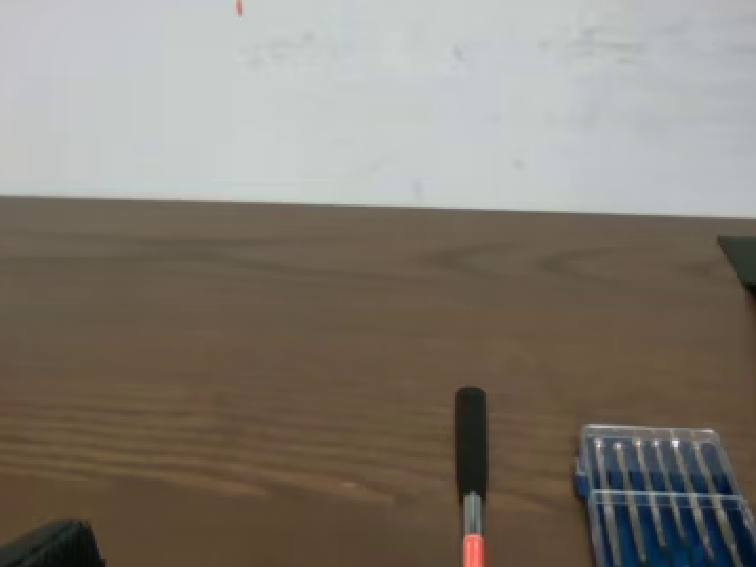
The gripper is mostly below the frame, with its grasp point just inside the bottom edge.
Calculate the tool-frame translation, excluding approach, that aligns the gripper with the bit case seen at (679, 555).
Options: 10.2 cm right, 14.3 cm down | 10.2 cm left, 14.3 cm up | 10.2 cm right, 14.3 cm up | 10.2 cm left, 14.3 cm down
10.2 cm right, 14.3 cm down
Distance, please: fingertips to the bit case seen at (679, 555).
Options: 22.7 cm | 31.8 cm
22.7 cm
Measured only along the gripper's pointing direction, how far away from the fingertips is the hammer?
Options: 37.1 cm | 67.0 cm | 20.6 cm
20.6 cm
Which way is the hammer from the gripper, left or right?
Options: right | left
right
